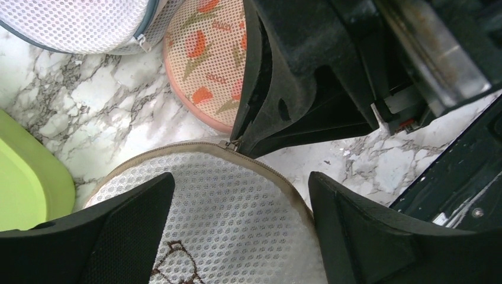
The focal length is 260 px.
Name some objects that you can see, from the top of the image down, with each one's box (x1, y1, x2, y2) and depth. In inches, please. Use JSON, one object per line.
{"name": "round tulip print pouch", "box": [164, 0, 247, 133], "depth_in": 10.5}
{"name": "green plastic container", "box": [0, 109, 75, 231], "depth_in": 9.3}

